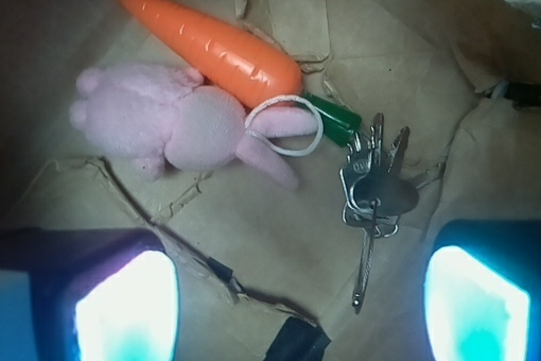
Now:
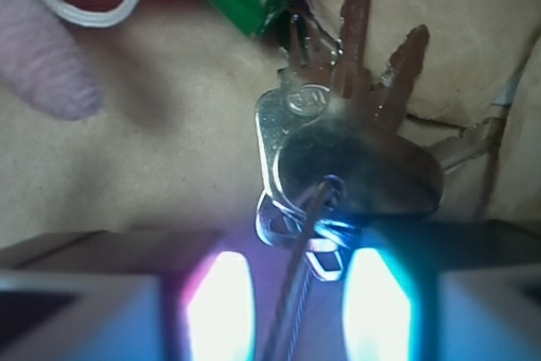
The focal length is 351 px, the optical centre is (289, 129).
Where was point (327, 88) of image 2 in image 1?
[368, 160]
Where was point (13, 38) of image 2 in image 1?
[274, 167]
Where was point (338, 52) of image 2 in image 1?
[371, 144]
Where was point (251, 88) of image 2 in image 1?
[335, 161]
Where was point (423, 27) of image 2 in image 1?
[407, 127]
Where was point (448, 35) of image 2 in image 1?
[418, 128]
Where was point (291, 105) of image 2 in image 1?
[354, 169]
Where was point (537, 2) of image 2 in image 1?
[459, 107]
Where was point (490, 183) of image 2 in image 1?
[440, 192]
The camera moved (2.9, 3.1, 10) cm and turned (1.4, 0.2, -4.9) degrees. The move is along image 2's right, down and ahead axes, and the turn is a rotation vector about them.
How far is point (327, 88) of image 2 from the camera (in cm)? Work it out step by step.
In image 1: (368, 160)
Lens distortion: small
Without the rotation = (368, 160) rotated by (-1.4, -0.2, 4.9) degrees = (364, 175)
Disparity in y = 175 - 88 = 87 px
Pixels from centre = 175 - 129 = 46 px
Depth = (focal length · move down - pixels from centre · move ahead) / disparity = (351 · 3.1 - 46 · 10) / 87 = (1088.1 - 460) / 87 = 628.1 / 87 = 7.2 cm
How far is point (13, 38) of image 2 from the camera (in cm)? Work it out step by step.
In image 1: (274, 167)
Lens distortion: too large to triangulate
Estimated depth ≈ 4.4 cm
